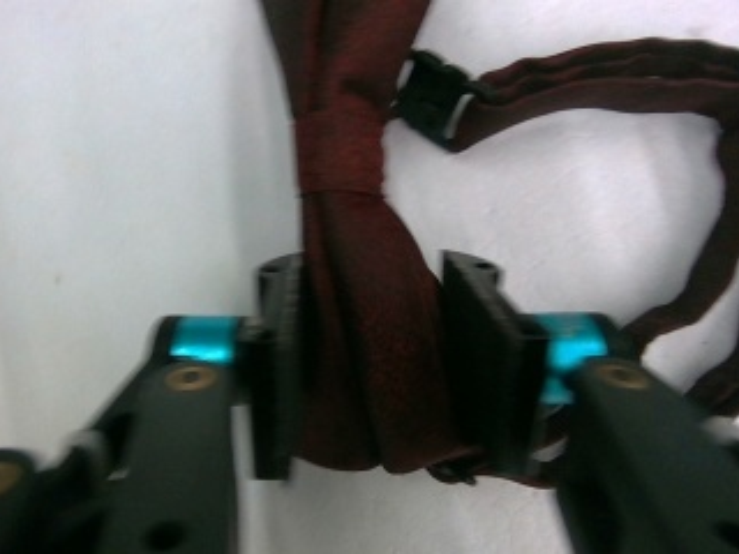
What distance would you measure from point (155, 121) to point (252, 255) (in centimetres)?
4.3

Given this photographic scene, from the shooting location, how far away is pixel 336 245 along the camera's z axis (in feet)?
0.30

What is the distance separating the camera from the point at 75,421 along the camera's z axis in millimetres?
113

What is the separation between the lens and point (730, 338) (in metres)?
0.12

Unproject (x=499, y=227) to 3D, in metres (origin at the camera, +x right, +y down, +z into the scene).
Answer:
(0.030, -0.012, 0.122)

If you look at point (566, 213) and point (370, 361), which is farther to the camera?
point (566, 213)

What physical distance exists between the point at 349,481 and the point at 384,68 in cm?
9.2

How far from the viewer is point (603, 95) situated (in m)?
0.12

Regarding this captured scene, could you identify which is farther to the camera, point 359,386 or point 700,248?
point 700,248

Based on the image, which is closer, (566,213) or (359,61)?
(359,61)

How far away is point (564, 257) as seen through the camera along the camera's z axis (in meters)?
0.12

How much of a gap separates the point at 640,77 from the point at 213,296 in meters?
0.11

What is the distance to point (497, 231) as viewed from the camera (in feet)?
0.40

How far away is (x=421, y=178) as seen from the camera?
0.12 meters

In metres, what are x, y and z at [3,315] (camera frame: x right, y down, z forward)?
(-0.089, 0.009, 0.114)

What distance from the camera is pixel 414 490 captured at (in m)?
0.12

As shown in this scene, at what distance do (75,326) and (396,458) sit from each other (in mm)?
82
